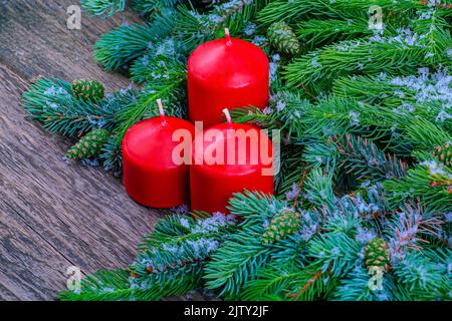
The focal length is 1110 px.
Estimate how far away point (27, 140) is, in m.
0.93
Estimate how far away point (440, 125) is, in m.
0.83
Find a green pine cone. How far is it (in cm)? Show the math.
Location: (88, 144)
Edges: (68, 157), (107, 132)
Size in the image = sqrt((107 - 68)^2 + (157 - 132)^2) = 46 px
Actual size: about 3.8 cm
Distance = focal length * actual size / size in the image = 1110 * 3.8 / 46 = 91.7 cm
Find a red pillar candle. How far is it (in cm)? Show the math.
Location: (155, 163)
Edges: (158, 207), (159, 101)
Size in the image = sqrt((159 - 158)^2 + (207 - 101)^2) = 106 px
Actual size: about 8.1 cm
Distance = focal length * actual size / size in the image = 1110 * 8.1 / 106 = 84.8 cm
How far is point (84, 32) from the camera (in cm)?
104.6
